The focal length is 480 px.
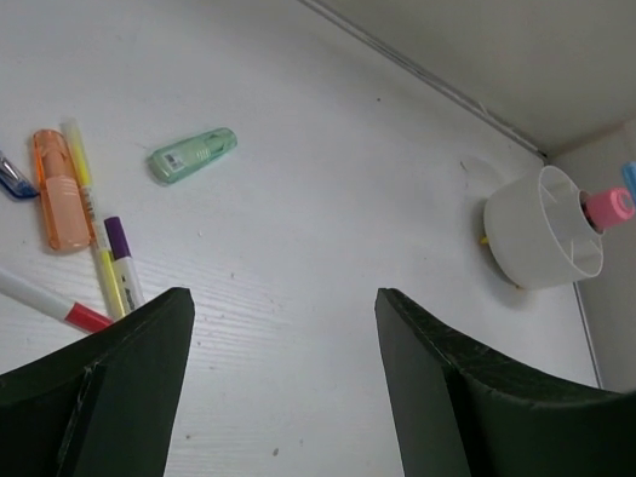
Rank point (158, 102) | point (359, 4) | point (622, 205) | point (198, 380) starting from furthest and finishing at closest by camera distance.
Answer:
1. point (359, 4)
2. point (622, 205)
3. point (158, 102)
4. point (198, 380)

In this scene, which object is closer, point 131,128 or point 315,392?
point 131,128

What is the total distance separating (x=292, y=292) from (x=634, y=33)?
617mm

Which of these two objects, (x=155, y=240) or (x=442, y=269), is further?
(x=442, y=269)

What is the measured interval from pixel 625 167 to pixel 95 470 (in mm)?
505

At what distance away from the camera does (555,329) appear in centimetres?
68.3

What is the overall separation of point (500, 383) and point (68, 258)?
294 mm

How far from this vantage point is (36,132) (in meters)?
0.307

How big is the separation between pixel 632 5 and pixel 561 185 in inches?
9.97

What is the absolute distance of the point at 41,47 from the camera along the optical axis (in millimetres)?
335

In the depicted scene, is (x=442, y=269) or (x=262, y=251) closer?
(x=262, y=251)

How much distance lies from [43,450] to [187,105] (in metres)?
0.374

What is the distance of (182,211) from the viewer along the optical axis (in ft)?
1.195

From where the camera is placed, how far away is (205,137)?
1.279 feet

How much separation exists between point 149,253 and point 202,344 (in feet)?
0.248

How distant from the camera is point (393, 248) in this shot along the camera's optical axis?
1.678ft

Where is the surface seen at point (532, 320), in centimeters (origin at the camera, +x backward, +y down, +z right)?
(-65.0, 11.1, 29.1)

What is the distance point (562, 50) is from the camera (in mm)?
693

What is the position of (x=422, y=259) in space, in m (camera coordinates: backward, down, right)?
(-0.538, 0.024, 0.117)

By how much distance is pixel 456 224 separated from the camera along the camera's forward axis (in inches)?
23.94

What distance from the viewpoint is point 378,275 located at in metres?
0.483

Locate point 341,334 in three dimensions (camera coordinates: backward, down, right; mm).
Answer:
(-424, 86, 20)

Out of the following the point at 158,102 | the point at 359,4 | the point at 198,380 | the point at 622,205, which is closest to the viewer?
the point at 198,380
